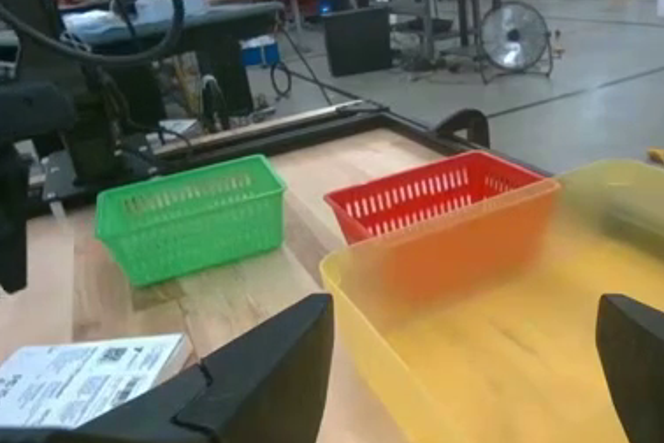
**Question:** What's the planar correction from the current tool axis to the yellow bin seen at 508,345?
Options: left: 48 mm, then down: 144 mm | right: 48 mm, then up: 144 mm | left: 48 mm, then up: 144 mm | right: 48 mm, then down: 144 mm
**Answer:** right: 48 mm, then down: 144 mm

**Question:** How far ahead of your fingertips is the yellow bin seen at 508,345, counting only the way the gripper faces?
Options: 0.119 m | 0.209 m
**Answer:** 0.209 m

